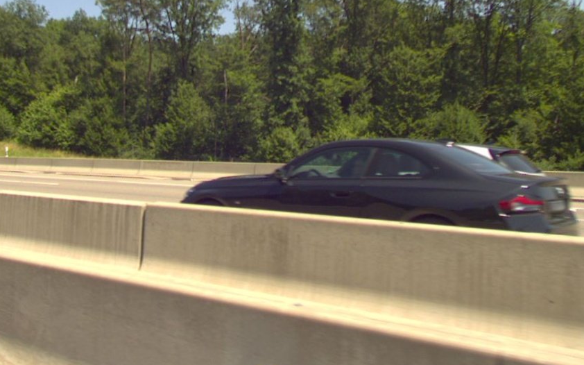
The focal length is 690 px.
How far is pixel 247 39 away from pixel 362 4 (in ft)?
52.7

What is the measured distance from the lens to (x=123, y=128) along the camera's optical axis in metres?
70.1

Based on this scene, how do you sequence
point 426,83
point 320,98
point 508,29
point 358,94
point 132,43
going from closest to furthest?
1. point 426,83
2. point 320,98
3. point 358,94
4. point 508,29
5. point 132,43

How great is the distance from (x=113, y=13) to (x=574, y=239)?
70.0m

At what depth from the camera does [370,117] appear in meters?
57.8

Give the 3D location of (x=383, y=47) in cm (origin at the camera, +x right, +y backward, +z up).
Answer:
(831, -6544, 1228)

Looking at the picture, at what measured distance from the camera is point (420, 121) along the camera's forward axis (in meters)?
52.7

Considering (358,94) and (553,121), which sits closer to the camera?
(553,121)

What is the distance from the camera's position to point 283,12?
5932 cm

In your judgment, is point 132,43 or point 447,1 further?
point 132,43

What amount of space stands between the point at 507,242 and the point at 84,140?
221ft

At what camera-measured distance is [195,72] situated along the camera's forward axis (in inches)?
3074

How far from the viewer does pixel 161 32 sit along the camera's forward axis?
73.6 meters

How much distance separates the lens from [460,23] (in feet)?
199

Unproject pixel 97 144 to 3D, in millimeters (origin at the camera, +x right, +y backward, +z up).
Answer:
(-19487, -67234, 3599)

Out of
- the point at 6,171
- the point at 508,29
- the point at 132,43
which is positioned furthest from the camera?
the point at 132,43

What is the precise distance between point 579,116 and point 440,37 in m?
18.6

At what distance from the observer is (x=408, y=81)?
54028 mm

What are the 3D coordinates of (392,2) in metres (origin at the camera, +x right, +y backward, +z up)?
(9.30, -65.94, 16.49)

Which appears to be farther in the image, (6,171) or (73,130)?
(73,130)

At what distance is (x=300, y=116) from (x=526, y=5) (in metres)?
20.2

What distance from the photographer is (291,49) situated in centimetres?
5847

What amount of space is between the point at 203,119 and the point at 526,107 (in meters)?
28.1
